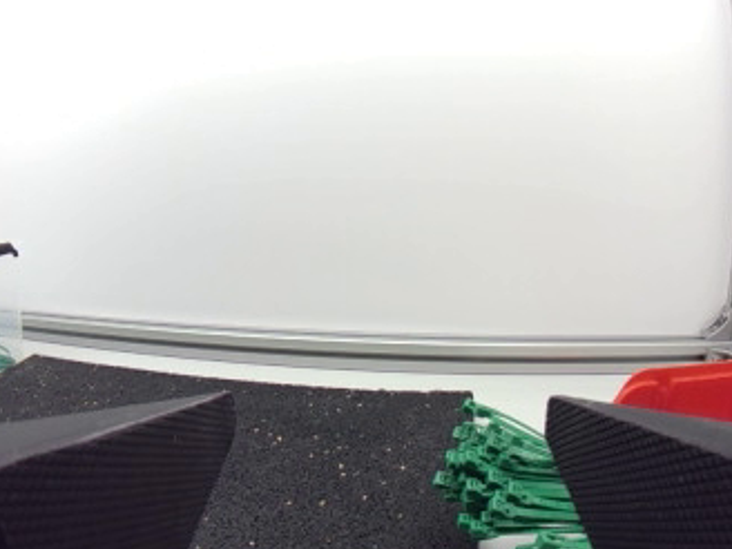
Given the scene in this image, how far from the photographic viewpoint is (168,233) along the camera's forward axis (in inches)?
26.80

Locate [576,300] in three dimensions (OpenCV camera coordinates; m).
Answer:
(0.266, 0.033, 0.603)

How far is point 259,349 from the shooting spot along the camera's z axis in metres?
0.646

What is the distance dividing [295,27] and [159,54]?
0.672 ft

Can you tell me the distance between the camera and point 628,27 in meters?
0.517

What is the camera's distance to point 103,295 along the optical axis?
0.726 m

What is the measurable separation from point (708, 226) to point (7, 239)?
110.5 cm

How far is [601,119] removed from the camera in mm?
550

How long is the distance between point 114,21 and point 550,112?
2.070ft

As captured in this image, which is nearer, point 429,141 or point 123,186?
point 429,141

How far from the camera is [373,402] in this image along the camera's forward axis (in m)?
0.504

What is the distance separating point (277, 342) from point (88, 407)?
254mm

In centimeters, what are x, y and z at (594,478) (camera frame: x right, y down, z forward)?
(4.0, 3.6, 7.8)

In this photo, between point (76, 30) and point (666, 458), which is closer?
point (666, 458)

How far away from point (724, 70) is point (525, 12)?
0.278 metres

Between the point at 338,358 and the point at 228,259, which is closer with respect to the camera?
the point at 338,358

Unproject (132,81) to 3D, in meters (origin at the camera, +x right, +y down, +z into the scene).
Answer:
(-0.340, -0.277, 0.642)

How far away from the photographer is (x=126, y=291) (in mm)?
715

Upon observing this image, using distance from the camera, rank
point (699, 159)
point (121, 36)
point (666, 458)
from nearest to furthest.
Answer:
point (666, 458) → point (699, 159) → point (121, 36)

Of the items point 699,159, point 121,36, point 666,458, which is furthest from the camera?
point 121,36

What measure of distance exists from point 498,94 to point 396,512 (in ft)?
1.545

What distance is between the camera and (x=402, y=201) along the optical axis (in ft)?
2.021

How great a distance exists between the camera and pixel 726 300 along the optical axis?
560mm
